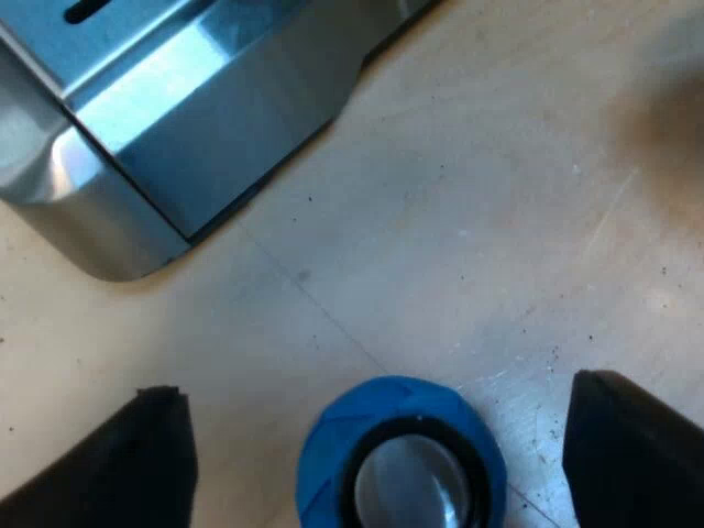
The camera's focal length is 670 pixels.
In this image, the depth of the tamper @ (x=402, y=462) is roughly 10.4 cm.
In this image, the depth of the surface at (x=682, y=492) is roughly 8.3 cm.
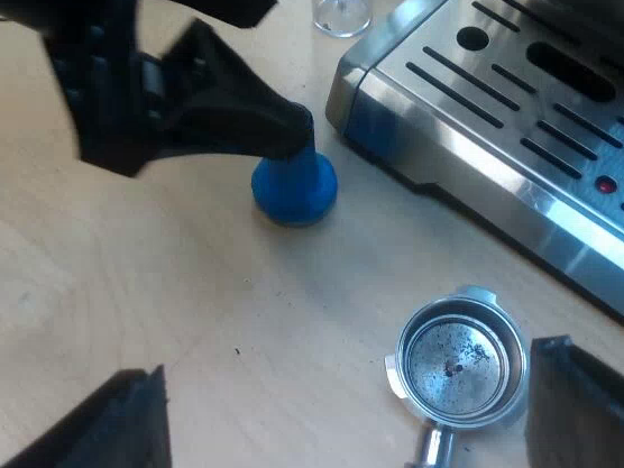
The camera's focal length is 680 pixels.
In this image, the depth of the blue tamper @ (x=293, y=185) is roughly 38.4 cm.
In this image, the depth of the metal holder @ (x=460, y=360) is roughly 31.9 cm.
